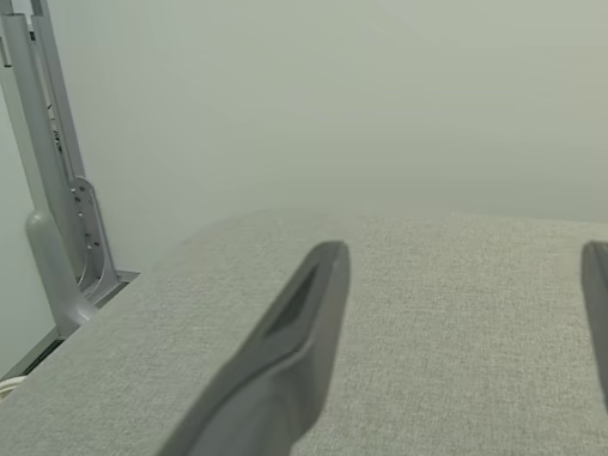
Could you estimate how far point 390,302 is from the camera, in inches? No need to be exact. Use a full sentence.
Point 390,302 has a depth from the camera of 15 in.
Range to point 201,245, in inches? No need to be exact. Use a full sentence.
From the viewpoint of this photo, point 201,245 is 20 in away.
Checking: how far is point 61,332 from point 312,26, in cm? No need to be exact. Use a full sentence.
The distance of point 61,332 from point 312,26 is about 53 cm.
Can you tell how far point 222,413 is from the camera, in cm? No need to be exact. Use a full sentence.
The distance between the lens and point 222,413 is 7 cm.
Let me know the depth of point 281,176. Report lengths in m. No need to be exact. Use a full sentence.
The distance between the lens and point 281,176 is 0.85 m.
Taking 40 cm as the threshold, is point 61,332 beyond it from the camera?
Yes
